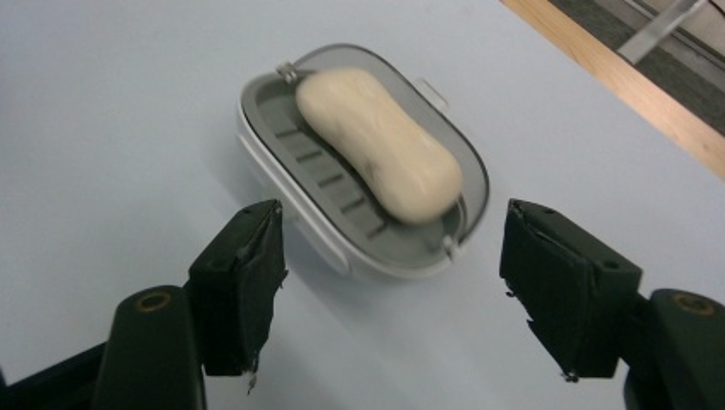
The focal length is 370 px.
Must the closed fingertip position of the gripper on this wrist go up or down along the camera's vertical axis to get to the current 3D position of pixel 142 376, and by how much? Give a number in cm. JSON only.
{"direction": "down", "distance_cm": 1.7}

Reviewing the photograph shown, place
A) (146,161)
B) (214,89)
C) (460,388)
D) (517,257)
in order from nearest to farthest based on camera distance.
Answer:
1. (517,257)
2. (460,388)
3. (146,161)
4. (214,89)

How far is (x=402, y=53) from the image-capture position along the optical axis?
10.45 inches

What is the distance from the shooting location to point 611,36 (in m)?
1.13

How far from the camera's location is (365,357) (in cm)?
18.9

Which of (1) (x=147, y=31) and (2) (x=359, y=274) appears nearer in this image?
(2) (x=359, y=274)

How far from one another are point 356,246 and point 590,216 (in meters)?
0.17

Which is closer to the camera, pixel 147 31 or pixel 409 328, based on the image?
pixel 409 328

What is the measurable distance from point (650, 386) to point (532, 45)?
0.28 metres

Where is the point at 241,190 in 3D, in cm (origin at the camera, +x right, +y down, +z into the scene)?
(-6.9, -0.8, 21.5)

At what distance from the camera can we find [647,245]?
229 mm

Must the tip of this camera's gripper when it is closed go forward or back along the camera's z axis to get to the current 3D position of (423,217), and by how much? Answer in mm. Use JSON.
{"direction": "forward", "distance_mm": 54}

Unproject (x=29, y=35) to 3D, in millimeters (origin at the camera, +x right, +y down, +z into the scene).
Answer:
(-212, -108, 236)

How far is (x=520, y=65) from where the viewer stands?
27.3cm

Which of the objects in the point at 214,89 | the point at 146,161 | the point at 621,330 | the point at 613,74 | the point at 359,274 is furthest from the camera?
the point at 613,74

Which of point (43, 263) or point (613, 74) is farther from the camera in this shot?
point (613, 74)

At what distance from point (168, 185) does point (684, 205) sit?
12.83 inches

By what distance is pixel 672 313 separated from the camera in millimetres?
62

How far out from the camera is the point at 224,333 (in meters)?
0.07

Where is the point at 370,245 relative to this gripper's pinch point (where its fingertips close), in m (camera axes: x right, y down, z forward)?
(-0.005, 0.011, 0.044)

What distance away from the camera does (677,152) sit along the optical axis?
0.26 m

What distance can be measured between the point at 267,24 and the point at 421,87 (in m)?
0.12

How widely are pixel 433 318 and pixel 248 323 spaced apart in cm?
14.5

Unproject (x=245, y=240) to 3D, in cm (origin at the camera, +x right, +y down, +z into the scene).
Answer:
(-2.4, 0.7, 7.8)

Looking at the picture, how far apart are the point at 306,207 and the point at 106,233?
0.399 ft

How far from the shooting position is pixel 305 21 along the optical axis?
0.27m

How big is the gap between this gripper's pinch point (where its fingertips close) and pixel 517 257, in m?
0.04
